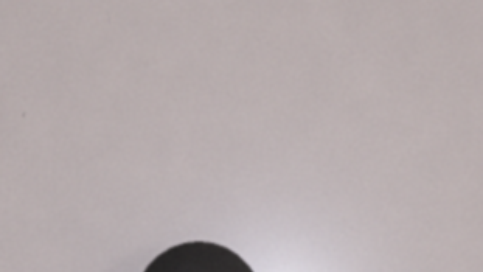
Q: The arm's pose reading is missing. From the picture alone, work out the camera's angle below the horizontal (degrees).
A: about 78 deg
